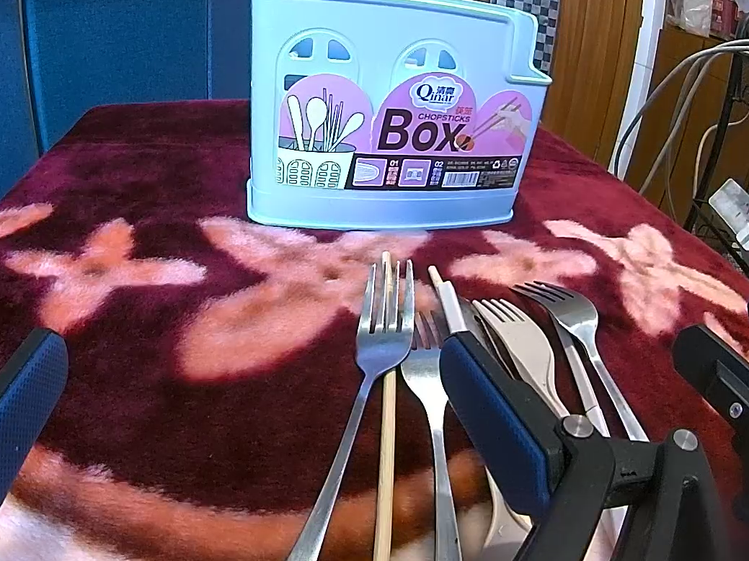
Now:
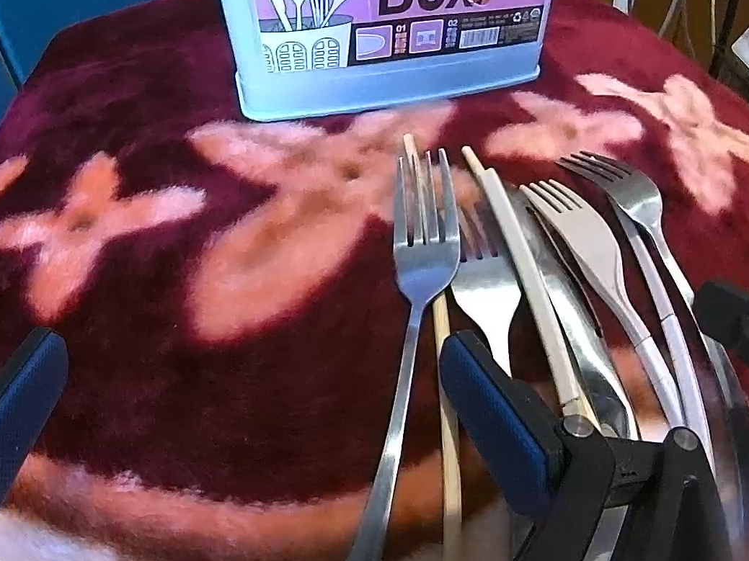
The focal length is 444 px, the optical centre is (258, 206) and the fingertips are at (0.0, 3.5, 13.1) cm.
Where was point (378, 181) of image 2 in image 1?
[353, 284]
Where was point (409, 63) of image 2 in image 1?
[396, 193]
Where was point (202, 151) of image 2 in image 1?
[208, 237]
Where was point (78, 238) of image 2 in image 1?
[90, 280]
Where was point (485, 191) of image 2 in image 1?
[442, 302]
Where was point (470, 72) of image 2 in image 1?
[448, 209]
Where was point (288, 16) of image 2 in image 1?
[303, 138]
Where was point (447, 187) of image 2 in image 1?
[409, 294]
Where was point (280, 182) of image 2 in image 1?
[271, 272]
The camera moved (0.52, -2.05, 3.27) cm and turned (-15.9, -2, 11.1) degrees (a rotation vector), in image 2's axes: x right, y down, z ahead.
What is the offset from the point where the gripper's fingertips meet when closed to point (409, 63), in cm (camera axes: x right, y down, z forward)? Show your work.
In image 1: (396, 193)
Lens distortion: too large to triangulate
Depth ≈ 21.2 cm
Right of the camera ≈ 7.8 cm
Down from the camera ≈ -7.4 cm
From the fingertips = (right, down, depth) - fingertips = (7.8, -7.4, 21.2) - (0.0, 3.5, 13.1) = (7.8, -10.9, 8.1) cm
Between the fingers? no
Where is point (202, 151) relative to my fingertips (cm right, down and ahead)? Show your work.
In image 1: (208, 237)
Lens distortion: small
Corrected for the turn = (208, 237) rotated by (15.9, 2, -11.1) degrees = (218, 121)
Parallax in y = 121 - 151 = -30 px
Pixels from centre = 121 - 206 = -85 px
Depth = (focal length * move down - pixels from centre * move ahead) / parallax = (444 * (-2.05) - (-85) * 3.27) / (-30) = (-910.2 - (-277.95)) / (-30) = -632.25 / (-30) = 21.1 cm
Right of the camera = (x - centre x) * depth / focal length = (202 - 258) * 21.1 / 444 = -2.7 cm
Down from the camera = (y - centre y) * depth / focal length = (151 - 206) * 21.1 / 444 = -2.6 cm
From the fingertips = (right, down, depth) - fingertips = (-2.7, -2.6, 21.1) - (0.0, 3.5, 13.1) = (-2.7, -6.1, 8.0) cm
Between the fingers? no
